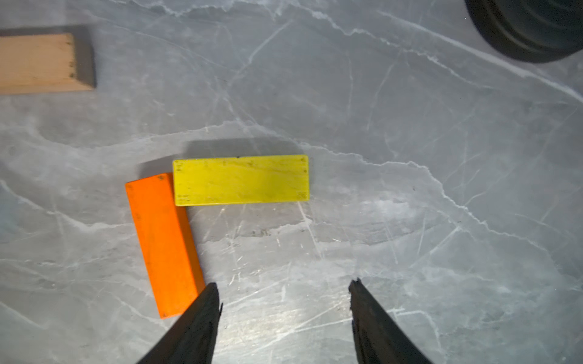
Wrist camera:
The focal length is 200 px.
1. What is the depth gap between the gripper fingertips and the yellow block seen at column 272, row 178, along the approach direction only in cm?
Roughly 6.0 cm
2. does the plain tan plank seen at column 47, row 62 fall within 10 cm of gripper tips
No
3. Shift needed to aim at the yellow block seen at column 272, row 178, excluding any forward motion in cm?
1.0 cm left / 2.6 cm up
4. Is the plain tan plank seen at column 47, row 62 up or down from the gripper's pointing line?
Up
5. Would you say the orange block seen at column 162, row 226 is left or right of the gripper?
Left
